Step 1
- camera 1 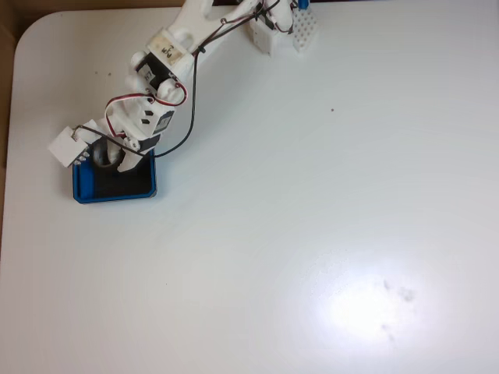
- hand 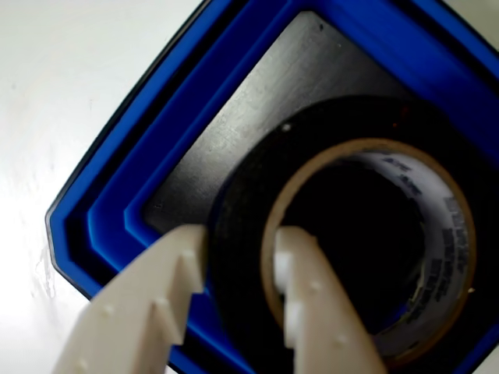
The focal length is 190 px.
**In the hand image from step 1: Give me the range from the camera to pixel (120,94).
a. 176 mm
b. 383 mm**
a

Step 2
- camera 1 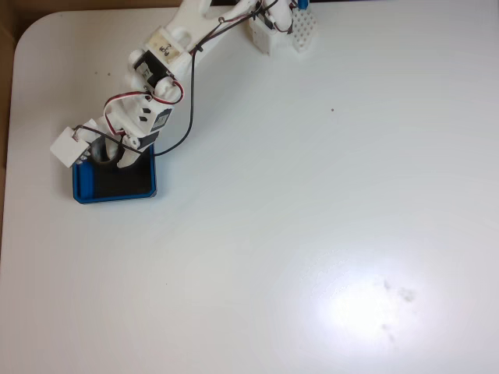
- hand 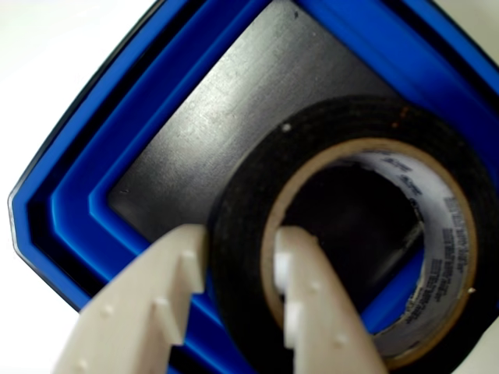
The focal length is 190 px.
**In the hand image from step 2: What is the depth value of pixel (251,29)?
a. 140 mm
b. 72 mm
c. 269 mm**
a

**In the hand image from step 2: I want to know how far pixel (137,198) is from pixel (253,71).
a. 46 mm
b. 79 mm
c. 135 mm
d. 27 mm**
c

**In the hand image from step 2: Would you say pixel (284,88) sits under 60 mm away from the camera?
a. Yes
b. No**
b

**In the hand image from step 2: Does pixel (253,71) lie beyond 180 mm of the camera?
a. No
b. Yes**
a

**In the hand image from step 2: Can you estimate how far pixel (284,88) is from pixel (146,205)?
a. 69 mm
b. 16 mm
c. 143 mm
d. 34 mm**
c

